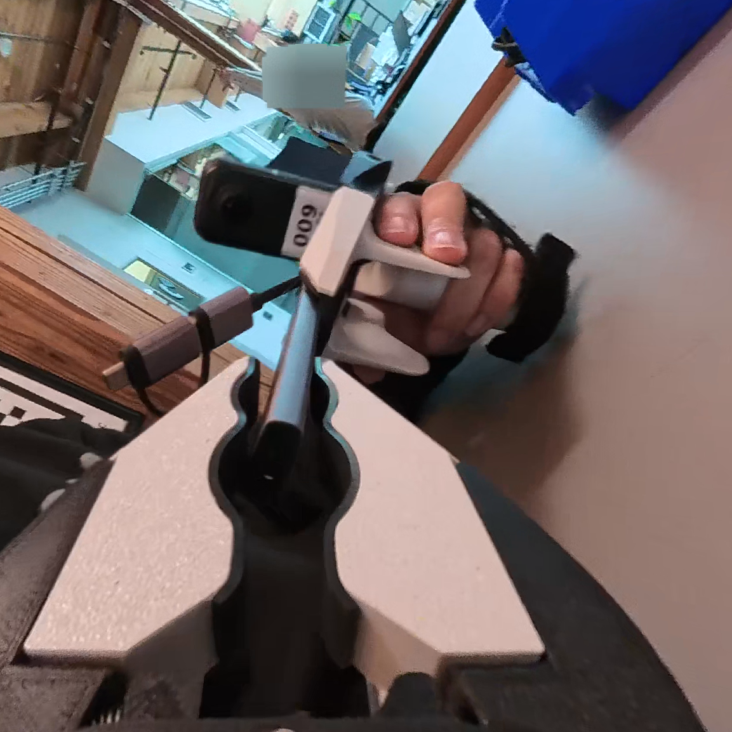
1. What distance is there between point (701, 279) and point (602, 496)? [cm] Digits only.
9.4
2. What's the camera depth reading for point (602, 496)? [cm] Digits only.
19.5
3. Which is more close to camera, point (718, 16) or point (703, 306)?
point (703, 306)
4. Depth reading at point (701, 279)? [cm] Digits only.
22.3
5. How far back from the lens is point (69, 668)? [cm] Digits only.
5.3
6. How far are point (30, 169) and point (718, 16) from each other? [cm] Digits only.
573.4
